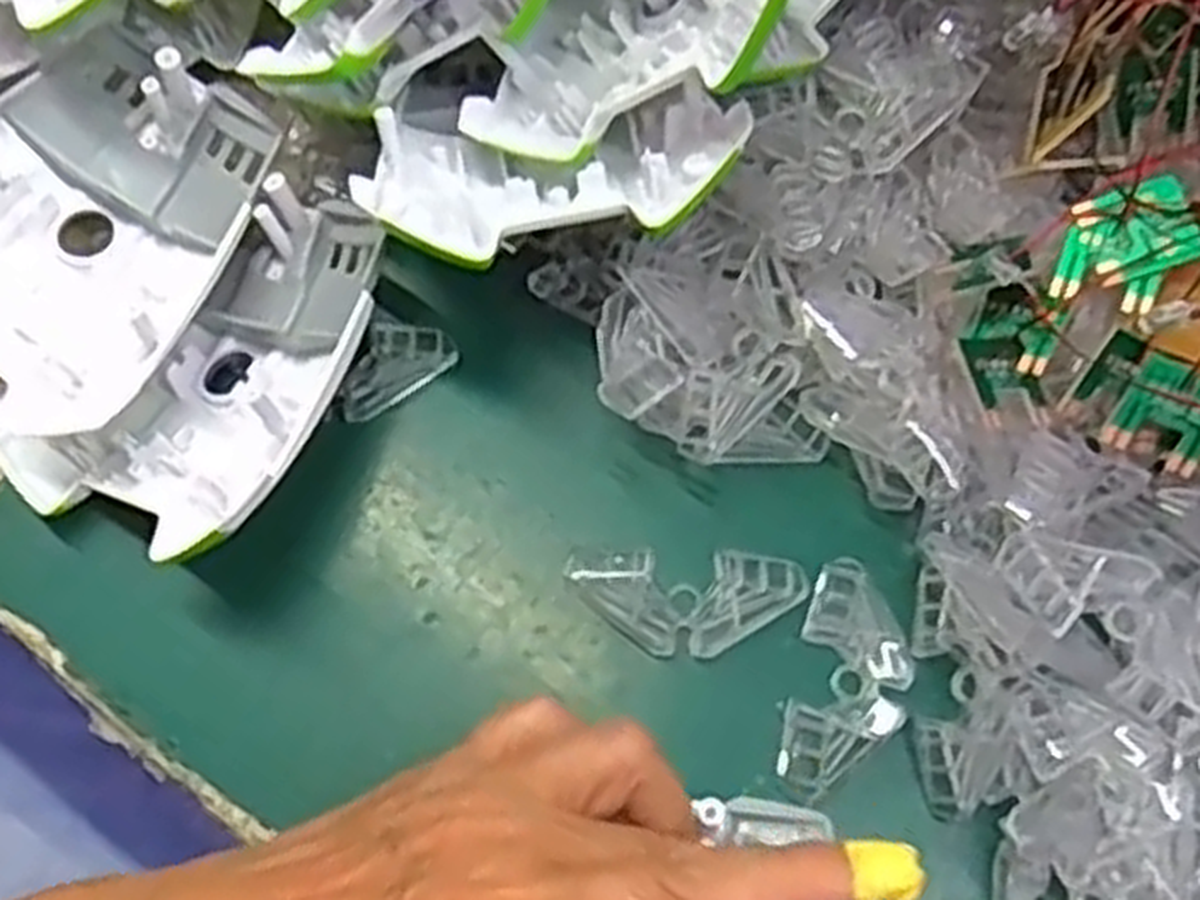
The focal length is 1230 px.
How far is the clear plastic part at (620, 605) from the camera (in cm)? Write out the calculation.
Endpoints: (568, 557), (676, 647)
True size ≈ 3.9 cm
Size in the image = √((676 - 568)² + (647 - 557)²) = 141 px
Distance = focal length × true size / size in the image = 1230 × 3.9 / 141 = 34.0 cm
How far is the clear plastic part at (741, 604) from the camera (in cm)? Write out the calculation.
Endpoints: (687, 644), (805, 571)
True size ≈ 3.9 cm
Size in the image = √((805 - 687)² + (644 - 571)²) = 139 px
Distance = focal length × true size / size in the image = 1230 × 3.9 / 139 = 34.5 cm
